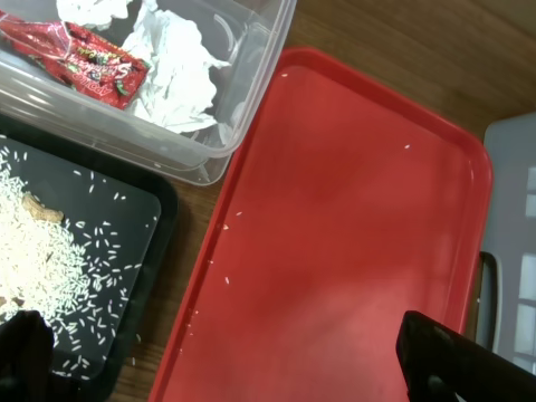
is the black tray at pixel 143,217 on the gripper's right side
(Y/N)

N

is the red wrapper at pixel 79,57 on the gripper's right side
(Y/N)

N

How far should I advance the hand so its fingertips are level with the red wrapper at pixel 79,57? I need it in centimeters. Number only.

25

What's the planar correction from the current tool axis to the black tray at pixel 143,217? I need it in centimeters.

left by 7, then down by 8

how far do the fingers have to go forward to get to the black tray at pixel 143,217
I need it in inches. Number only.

8

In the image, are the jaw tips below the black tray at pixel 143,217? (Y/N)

Y

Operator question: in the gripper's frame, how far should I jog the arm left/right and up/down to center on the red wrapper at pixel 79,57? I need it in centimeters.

left by 12, then up by 5

